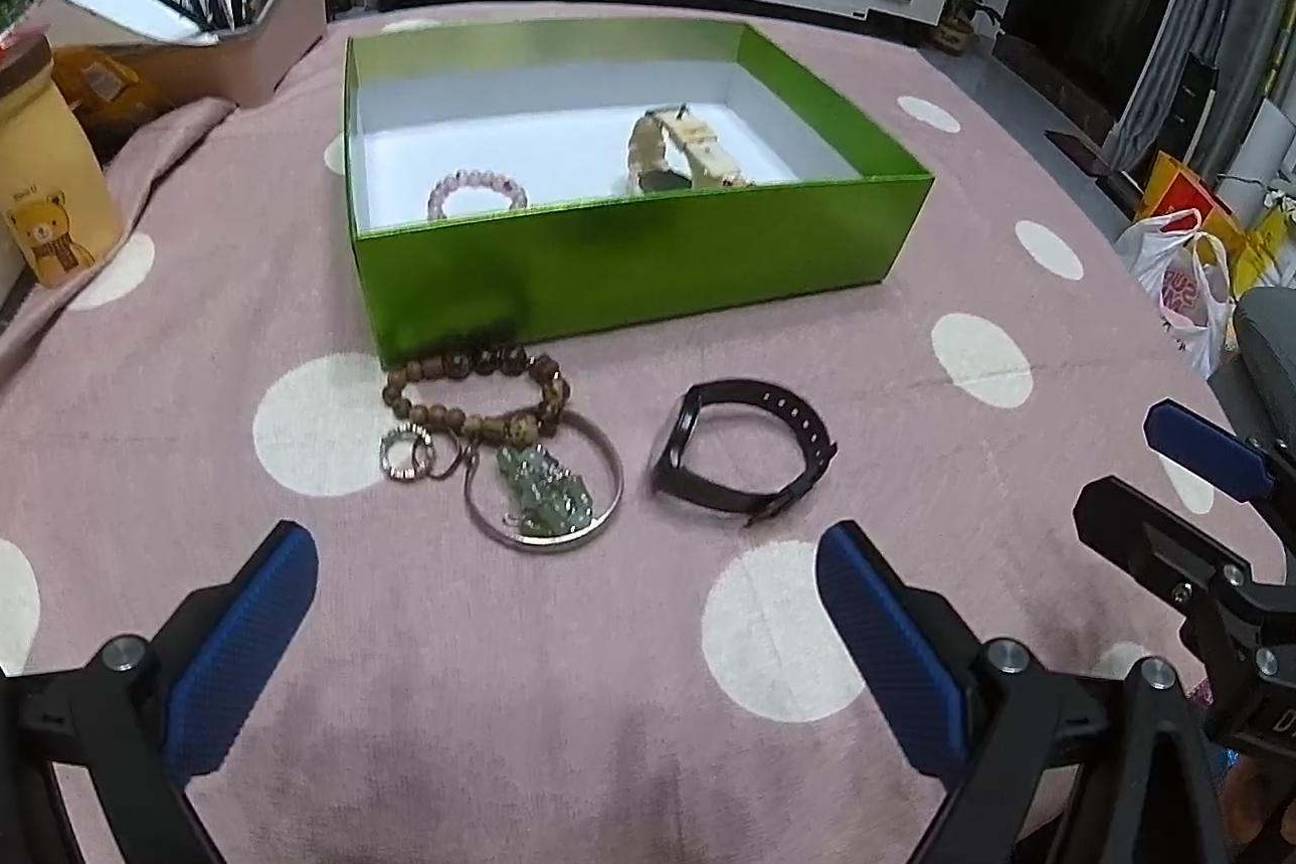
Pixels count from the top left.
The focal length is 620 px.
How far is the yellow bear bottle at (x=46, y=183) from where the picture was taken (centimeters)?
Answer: The yellow bear bottle at (x=46, y=183) sits about 23.7 cm away.
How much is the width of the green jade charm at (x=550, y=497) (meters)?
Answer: Looks like 0.027 m.
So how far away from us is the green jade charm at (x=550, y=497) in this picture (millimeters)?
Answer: Close to 211 mm.
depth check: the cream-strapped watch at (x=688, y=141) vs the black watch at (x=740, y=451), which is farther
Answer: The cream-strapped watch is the farther one.
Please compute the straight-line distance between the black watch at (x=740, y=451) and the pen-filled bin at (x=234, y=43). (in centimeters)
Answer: Just about 42.5 cm.
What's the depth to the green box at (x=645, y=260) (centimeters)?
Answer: About 24.9 cm from the camera.
